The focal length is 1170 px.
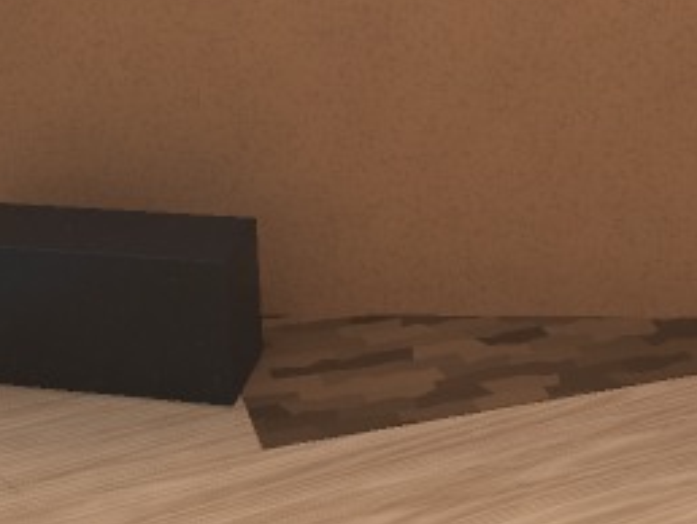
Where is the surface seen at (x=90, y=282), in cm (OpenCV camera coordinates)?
(-11.3, 0.9, 50.9)

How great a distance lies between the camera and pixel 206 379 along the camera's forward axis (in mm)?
518

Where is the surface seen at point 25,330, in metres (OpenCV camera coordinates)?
(-0.146, 0.031, 0.526)

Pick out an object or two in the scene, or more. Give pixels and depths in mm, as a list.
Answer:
- block (95, 301): 512 mm

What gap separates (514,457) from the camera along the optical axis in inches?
19.11

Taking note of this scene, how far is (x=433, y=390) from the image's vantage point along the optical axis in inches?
20.93

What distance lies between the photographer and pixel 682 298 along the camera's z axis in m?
0.59

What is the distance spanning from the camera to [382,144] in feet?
1.84

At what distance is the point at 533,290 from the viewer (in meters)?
0.59

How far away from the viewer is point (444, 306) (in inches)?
23.45

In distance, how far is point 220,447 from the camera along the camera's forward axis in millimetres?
496
